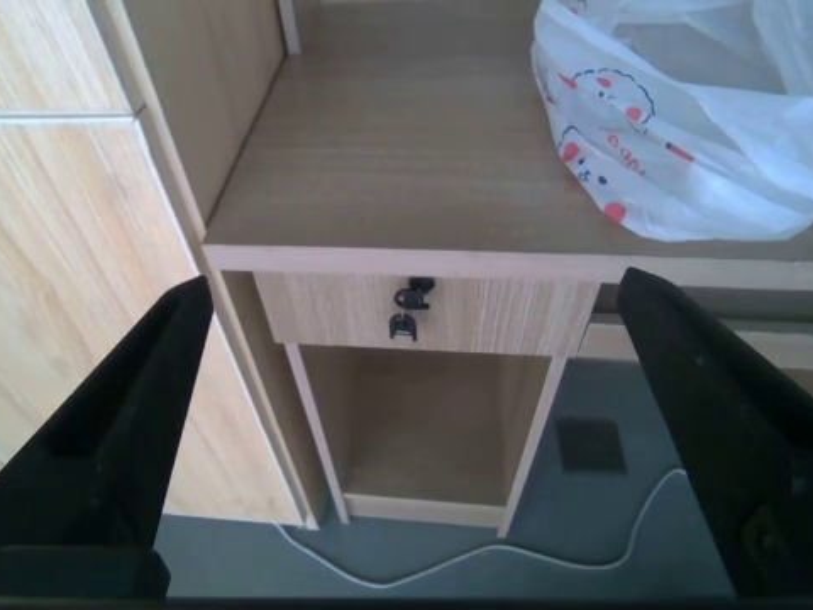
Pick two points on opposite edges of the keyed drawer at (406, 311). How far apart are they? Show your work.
Real size ≈ 28.8 cm
Opposite edges: (265, 306), (587, 319)
Apparent size = √((587 - 265)² + (319 - 306)²) = 322 px
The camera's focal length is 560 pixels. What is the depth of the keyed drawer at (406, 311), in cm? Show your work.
Depth = focal length · real size / apparent size = 560 · 28.8 / 322 = 50.1 cm
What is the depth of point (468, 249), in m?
0.428
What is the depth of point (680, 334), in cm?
10.7
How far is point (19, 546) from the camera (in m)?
0.067
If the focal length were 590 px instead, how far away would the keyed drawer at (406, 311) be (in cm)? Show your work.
Depth = focal length · real size / apparent size = 590 · 28.8 / 322 = 52.8 cm
